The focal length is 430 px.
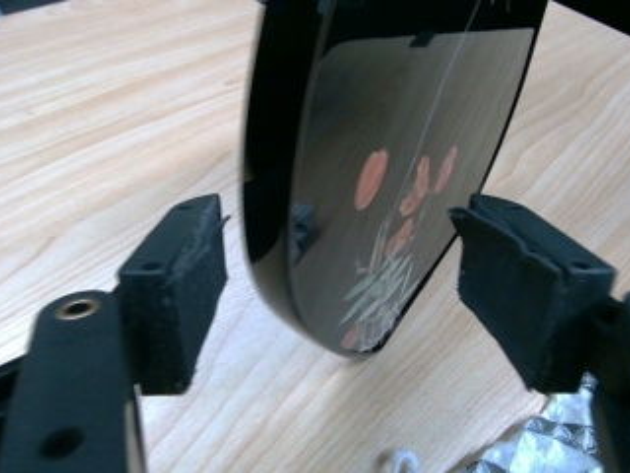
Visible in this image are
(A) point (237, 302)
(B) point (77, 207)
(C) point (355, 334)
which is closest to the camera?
(C) point (355, 334)

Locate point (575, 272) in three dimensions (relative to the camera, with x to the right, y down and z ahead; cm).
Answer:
(4.3, 0.6, 7.1)

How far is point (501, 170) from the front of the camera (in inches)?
11.27

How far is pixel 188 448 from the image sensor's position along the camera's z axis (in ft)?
0.56

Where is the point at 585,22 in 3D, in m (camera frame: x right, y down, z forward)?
(0.278, -0.219, 0.434)

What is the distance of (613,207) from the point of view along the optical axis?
275 millimetres

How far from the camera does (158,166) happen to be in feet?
0.85

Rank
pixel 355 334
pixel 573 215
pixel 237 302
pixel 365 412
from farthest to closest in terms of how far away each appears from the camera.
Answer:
pixel 573 215 → pixel 237 302 → pixel 365 412 → pixel 355 334

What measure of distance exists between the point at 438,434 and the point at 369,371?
0.126ft

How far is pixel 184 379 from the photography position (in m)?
0.08

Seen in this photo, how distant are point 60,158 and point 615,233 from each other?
13.50 inches

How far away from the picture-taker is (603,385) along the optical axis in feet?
0.24

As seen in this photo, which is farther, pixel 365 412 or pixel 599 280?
pixel 365 412

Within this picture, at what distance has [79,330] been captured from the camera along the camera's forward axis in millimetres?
66

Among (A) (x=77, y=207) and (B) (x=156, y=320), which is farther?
(A) (x=77, y=207)

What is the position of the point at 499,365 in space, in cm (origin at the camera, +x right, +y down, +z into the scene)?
(8.8, 6.2, 20.3)

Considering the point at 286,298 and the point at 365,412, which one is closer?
the point at 286,298

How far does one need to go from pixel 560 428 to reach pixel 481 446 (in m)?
0.03

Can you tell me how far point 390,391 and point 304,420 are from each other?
0.135ft

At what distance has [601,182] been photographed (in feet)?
0.95

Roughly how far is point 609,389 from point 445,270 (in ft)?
0.54

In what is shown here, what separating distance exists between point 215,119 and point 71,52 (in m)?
0.14

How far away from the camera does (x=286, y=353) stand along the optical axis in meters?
0.20
